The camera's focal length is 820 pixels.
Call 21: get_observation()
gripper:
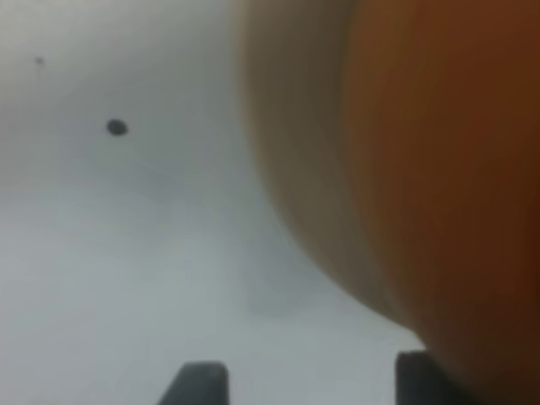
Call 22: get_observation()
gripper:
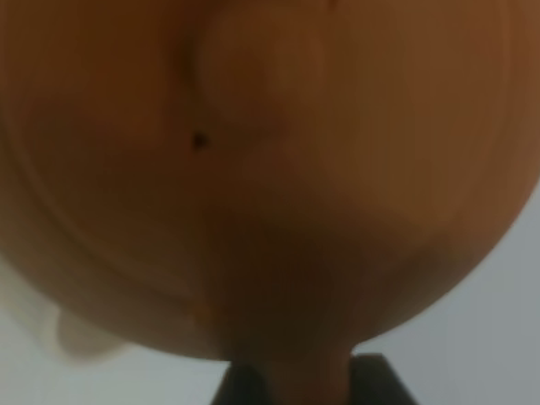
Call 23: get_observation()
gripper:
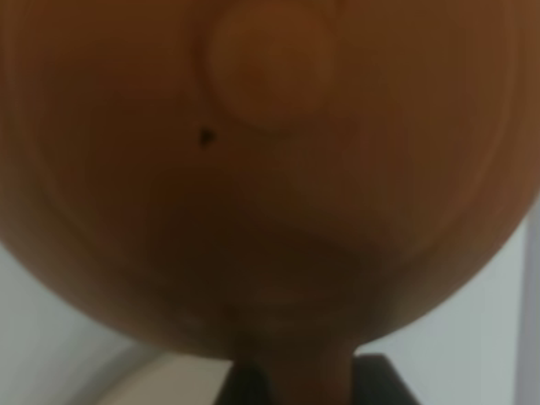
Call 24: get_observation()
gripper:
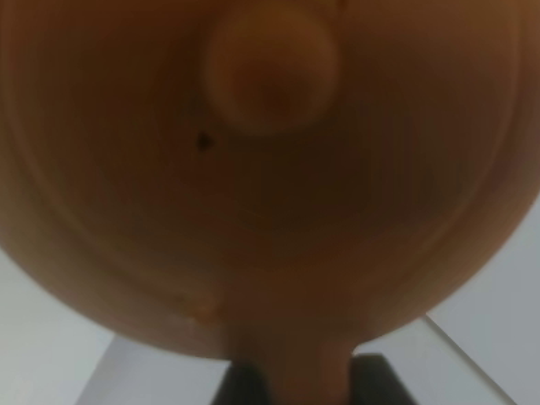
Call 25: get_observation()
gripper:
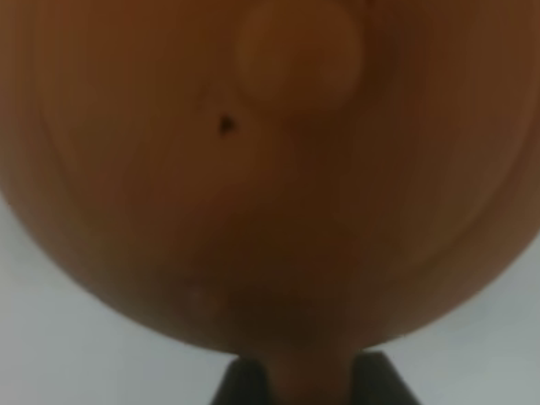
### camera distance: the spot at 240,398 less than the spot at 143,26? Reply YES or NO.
YES

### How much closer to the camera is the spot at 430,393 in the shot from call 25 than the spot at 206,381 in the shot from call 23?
10.2 cm

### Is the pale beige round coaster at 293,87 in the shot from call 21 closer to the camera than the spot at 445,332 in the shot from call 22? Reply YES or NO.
YES

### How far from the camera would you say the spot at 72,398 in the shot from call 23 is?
23.7 cm

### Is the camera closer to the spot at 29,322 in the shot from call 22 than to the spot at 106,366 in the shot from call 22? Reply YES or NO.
YES

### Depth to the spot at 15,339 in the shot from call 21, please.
14.7 cm

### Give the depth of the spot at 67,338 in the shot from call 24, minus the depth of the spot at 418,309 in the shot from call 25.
24.3 cm

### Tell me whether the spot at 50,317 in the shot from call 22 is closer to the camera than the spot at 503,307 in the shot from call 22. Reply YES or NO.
YES

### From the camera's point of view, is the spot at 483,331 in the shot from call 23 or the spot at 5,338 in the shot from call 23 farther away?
The spot at 483,331 in the shot from call 23

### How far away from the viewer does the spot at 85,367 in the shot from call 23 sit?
23.7 cm

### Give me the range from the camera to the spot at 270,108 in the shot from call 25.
15.5 cm

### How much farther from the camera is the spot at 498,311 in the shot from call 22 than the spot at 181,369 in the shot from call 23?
15.4 cm

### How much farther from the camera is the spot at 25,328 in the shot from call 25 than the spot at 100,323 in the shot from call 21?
2.7 cm

